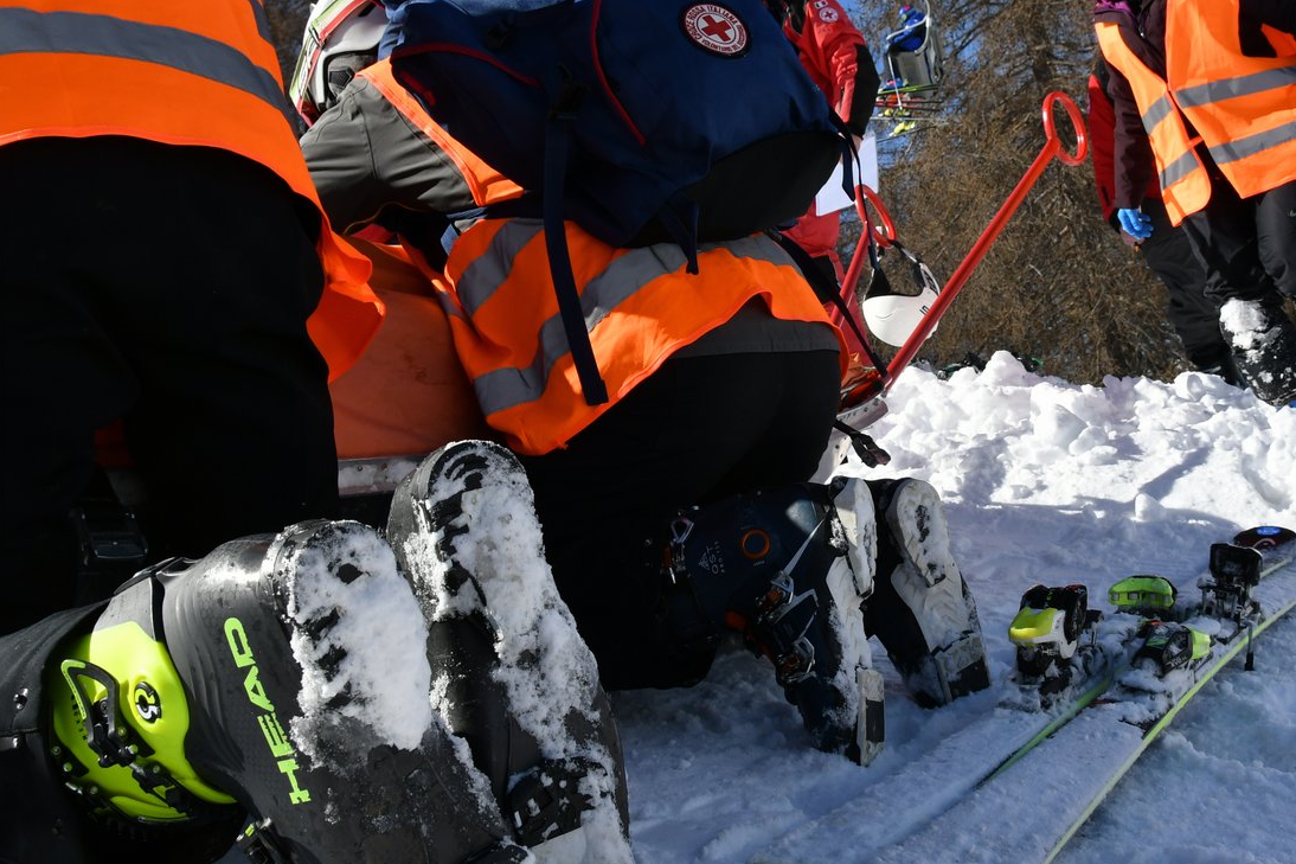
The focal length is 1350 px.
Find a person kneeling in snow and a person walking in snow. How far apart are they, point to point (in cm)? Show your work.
Person kneeling in snow: pixel (665, 432), depth ≈ 138.7 cm
Person walking in snow: pixel (1226, 122), depth ≈ 341.2 cm
Gap in the image plane ≈ 134.9 cm
Depth gap = 341.2 - 138.7 = 202.5 cm
Straight-line distance = √(gap in the image plane² + depth gap²) = √(134.9² + 202.5²) = 243.3 cm
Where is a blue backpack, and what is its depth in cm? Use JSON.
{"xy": [588, 59], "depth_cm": 133.7}
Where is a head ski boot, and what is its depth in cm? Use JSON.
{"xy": [303, 747], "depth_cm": 83.4}
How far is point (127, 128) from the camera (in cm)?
99.3
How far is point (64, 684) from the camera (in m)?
0.915
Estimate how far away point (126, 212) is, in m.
1.003
